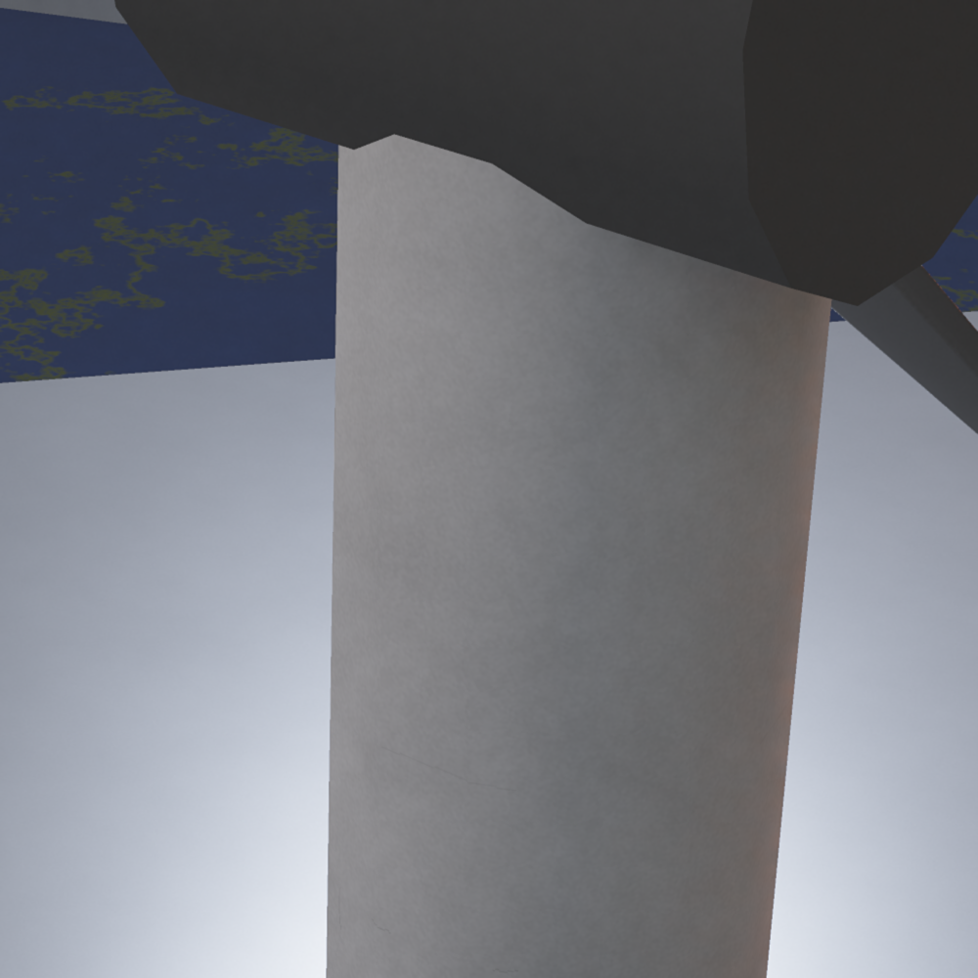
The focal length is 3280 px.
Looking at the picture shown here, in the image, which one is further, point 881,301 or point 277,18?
point 881,301

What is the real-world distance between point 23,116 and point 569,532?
317.8 cm

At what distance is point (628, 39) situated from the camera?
0.365 m

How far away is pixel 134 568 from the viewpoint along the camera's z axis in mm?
1166

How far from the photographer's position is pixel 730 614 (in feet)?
1.423

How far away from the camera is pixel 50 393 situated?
50.69 inches

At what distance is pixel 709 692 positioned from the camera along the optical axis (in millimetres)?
437

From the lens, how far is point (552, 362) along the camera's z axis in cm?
40.8

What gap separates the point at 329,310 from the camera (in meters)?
3.124

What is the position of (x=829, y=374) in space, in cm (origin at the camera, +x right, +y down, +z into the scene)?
(13.9, -4.7, 134.1)

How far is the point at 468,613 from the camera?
1.403 ft

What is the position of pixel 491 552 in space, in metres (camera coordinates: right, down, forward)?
(0.000, 0.008, 0.422)

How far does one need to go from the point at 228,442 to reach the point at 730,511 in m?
0.843

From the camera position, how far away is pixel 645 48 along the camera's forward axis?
0.364m

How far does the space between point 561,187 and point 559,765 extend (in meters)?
0.085

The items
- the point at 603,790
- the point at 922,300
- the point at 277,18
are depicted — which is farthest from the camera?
the point at 922,300

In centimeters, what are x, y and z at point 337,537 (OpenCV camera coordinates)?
(-2.1, 0.7, 44.5)

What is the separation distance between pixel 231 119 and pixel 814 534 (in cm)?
240.7

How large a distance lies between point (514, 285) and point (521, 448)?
0.023 meters

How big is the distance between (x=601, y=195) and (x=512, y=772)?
0.088 m

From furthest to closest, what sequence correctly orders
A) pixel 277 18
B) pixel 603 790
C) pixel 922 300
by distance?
pixel 922 300 → pixel 603 790 → pixel 277 18

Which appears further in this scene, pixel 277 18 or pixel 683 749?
pixel 683 749

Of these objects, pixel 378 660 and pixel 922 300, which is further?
pixel 922 300
